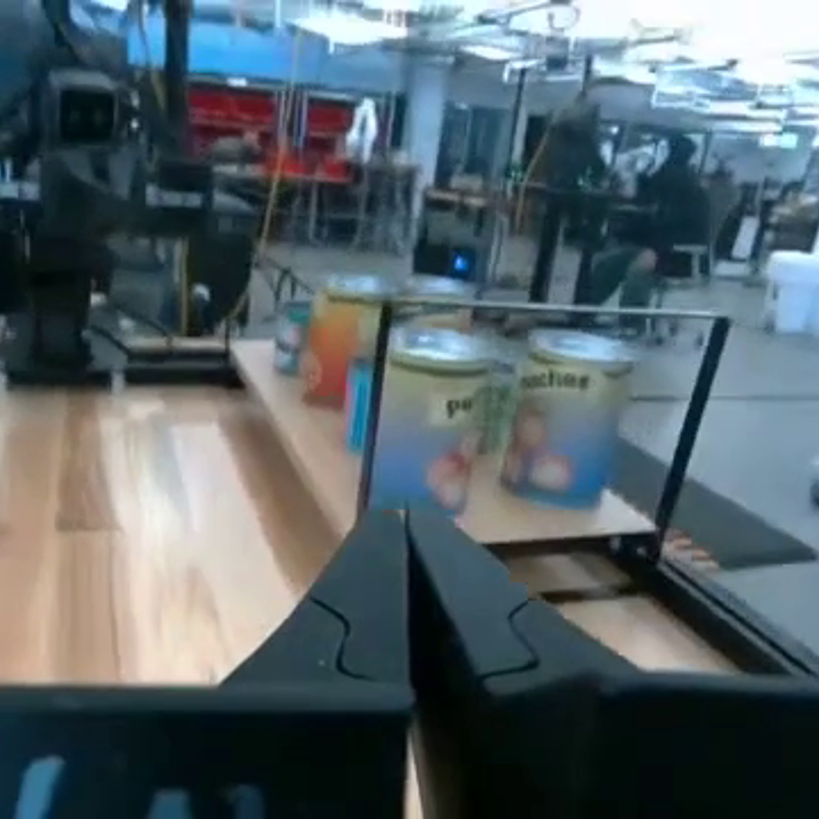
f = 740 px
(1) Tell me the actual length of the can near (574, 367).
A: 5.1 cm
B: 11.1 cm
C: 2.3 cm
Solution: B
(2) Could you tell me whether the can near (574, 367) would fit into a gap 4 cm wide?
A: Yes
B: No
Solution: B
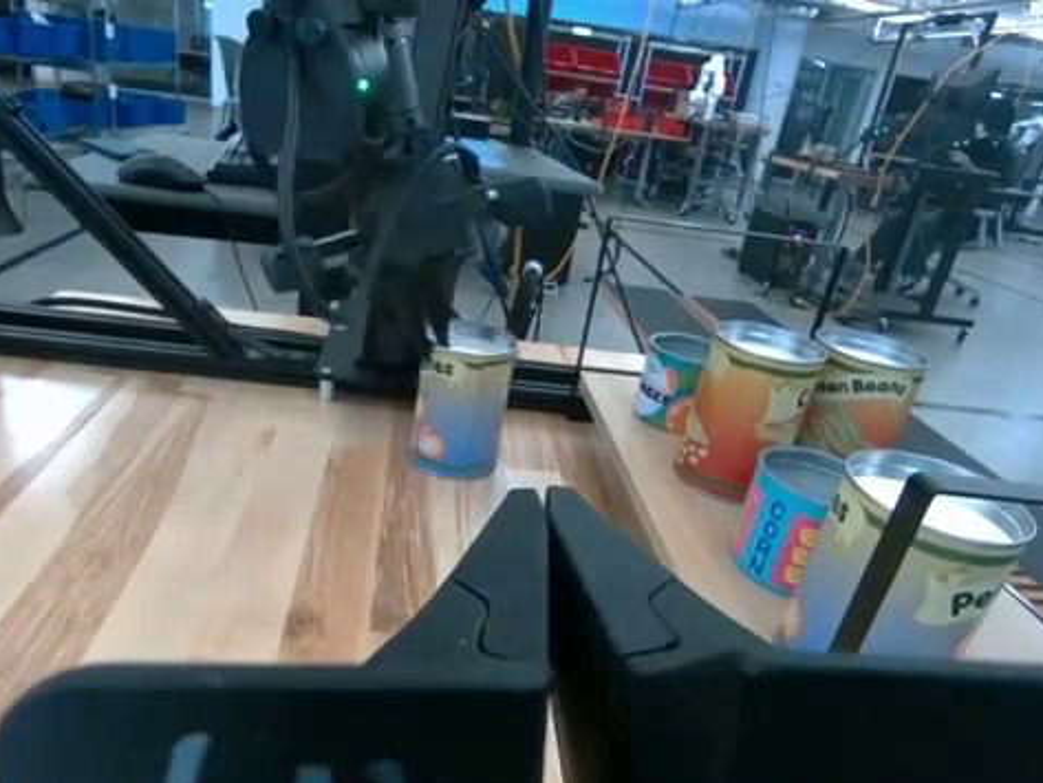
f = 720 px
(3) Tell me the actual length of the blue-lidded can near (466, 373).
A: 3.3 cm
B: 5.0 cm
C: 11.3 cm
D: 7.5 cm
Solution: C
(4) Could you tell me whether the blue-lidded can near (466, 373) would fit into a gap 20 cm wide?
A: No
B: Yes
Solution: B
